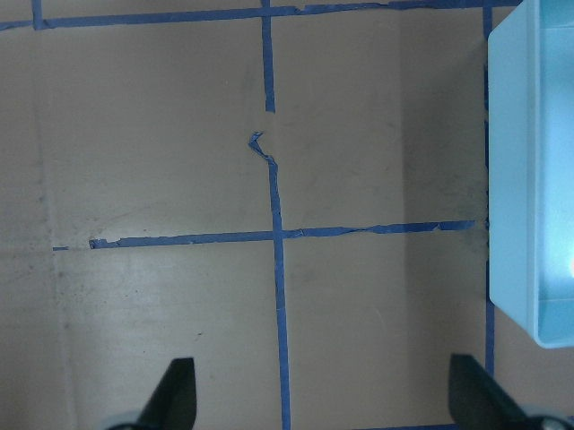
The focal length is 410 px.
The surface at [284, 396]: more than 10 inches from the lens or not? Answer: Yes.
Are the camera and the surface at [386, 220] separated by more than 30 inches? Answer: No.
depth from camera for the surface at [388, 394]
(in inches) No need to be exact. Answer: Around 19 inches.
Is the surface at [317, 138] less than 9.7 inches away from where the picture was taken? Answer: No.
